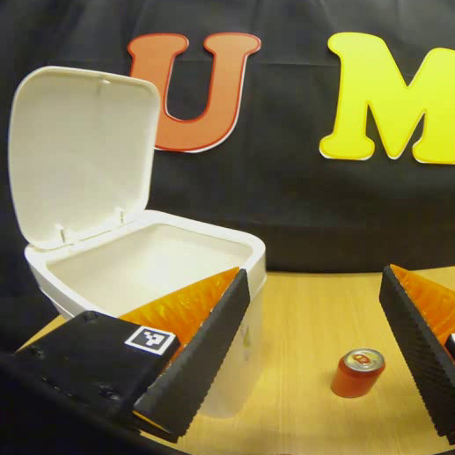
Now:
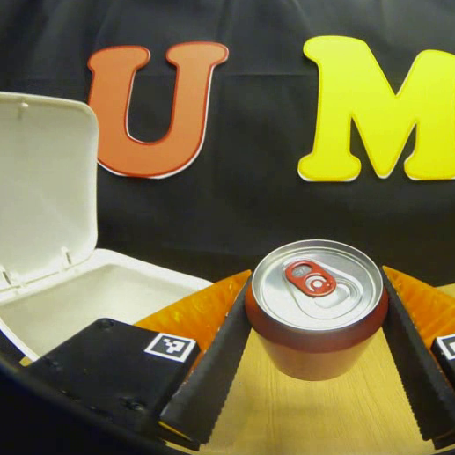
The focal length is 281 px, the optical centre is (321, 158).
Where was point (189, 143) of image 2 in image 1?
[223, 122]
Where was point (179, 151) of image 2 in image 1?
[214, 129]
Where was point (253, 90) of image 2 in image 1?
[282, 77]
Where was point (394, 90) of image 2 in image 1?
[406, 82]
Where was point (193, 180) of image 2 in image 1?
[224, 155]
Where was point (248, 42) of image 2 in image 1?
[278, 34]
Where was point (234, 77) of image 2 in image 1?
[264, 66]
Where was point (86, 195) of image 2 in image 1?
[144, 163]
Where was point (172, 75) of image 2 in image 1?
[209, 61]
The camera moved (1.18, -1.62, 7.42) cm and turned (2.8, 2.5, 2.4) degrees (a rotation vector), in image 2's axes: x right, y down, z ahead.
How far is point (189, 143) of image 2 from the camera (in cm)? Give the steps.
Same point in image 1: (223, 122)
Lens distortion: too large to triangulate
Estimated depth ≈ 46.6 cm
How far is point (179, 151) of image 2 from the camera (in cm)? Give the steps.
Same point in image 1: (214, 129)
Lens distortion: too large to triangulate
Estimated depth ≈ 46.0 cm
